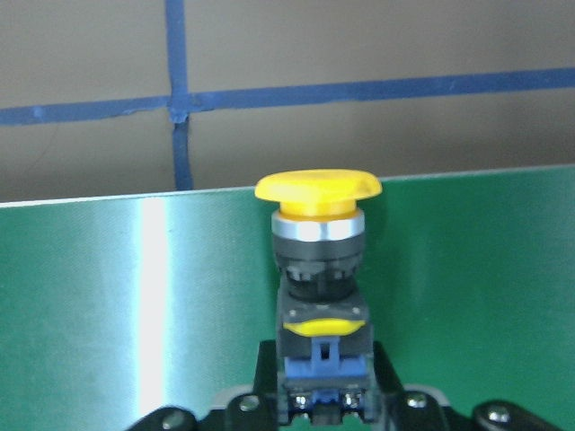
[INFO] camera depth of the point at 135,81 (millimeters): 224
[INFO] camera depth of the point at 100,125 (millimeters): 228
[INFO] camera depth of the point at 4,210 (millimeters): 162
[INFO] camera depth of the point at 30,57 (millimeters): 223
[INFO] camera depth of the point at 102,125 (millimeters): 228
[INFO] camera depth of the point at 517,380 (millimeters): 160
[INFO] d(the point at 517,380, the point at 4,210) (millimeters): 209
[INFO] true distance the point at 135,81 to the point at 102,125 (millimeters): 30
